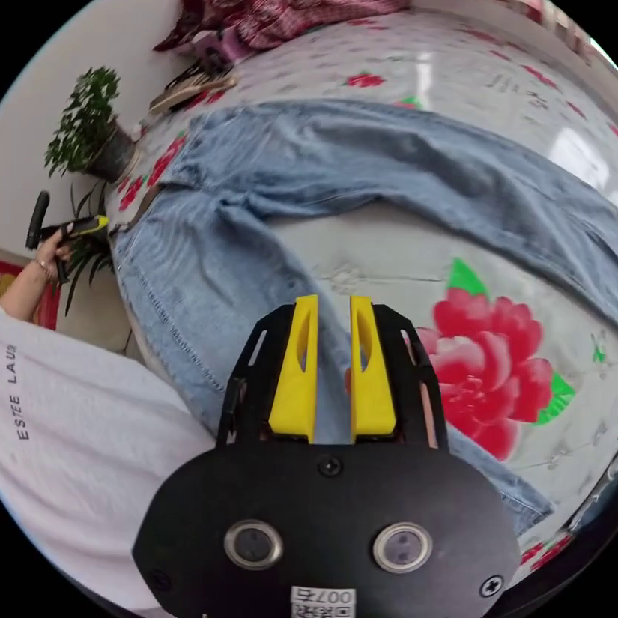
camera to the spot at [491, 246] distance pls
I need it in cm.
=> Approximately 18.2 cm.
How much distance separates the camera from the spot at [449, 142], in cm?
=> Approximately 20.9 cm.
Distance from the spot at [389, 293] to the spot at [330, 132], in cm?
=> Approximately 28.2 cm.
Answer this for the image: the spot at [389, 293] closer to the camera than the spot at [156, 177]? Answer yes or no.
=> Yes.
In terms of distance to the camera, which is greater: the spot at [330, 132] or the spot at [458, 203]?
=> The spot at [330, 132].
